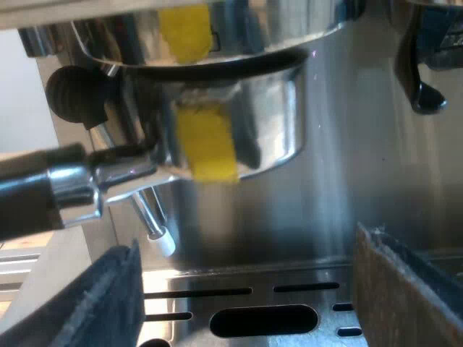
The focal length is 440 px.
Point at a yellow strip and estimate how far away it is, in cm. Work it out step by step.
Pixel: (206, 148)
Endpoints: (181, 149), (232, 139)
Size in pixels = √((232 - 181)² + (149 - 139)²) = 52 px
True size ≈ 1.8 cm
Distance from the camera = focal length × true size / size in pixels = 440 × 1.8 / 52 = 15.2 cm
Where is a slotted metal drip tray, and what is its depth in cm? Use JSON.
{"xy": [268, 318], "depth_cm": 23.0}
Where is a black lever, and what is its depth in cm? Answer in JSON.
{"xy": [419, 87], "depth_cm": 14.2}
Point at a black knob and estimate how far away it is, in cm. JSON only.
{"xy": [72, 94], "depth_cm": 20.3}
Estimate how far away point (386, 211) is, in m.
0.247
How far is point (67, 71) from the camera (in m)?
0.204
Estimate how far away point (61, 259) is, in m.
0.308
